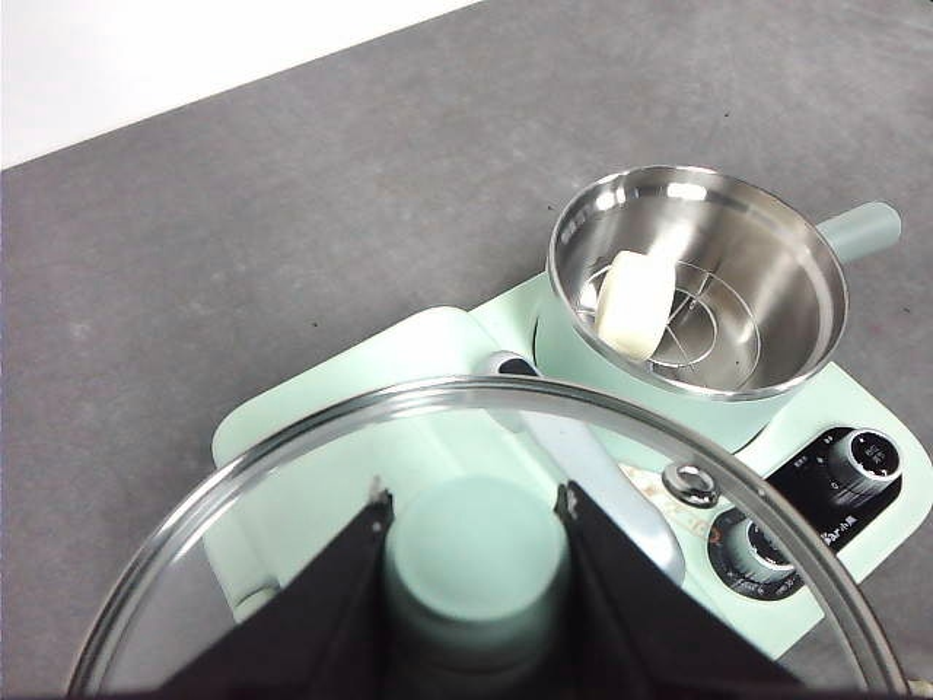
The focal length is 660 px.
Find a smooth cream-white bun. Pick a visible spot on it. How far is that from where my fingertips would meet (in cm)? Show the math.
Where the fingertips would meet: at (482, 510), depth ≈ 12.3 cm
Smooth cream-white bun: at (636, 305), depth ≈ 36.2 cm
Forward = object depth - fingertip depth = 36.2 - 12.3 = 23.9 cm
Right of the fingertips ≈ 8.6 cm
Down from the fingertips ≈ -5.5 cm
Total distance = √(forward² + right² + down²) = √(23.9² + 8.6² + (-5.5)²) = 26.0 cm
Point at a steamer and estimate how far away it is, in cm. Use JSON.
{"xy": [760, 248], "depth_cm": 38.5}
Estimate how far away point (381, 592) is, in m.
0.093
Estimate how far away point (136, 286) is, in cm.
50.3
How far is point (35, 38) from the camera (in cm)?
50.9
